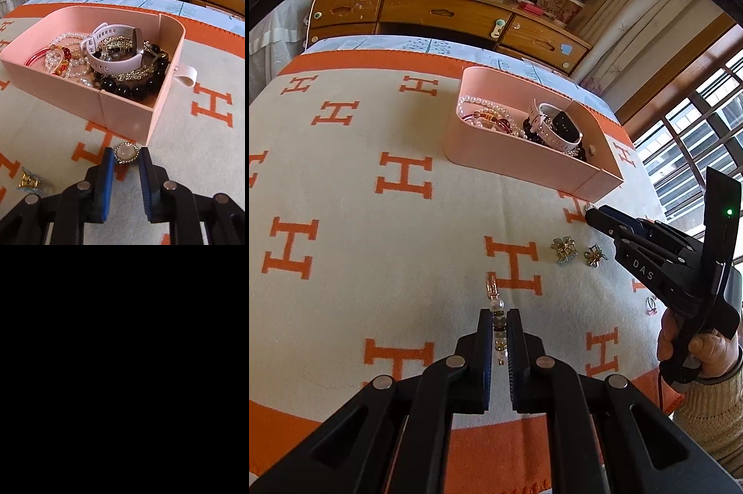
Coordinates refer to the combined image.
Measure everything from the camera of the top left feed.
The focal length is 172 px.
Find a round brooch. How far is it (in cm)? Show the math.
Position in the image: (127, 152)
Edges: (123, 142), (130, 162)
Apparent span = sqrt((130 - 123)**2 + (162 - 142)**2) = 21 px
Physical span ~ 1.7 cm
Distance from the camera = focal length * physical span / apparent span = 172 * 1.7 / 21 = 13.9 cm
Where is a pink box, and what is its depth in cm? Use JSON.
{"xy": [125, 111], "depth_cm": 10.9}
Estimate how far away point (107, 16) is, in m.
0.201
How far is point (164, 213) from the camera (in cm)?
6.8
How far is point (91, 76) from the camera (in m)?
0.180
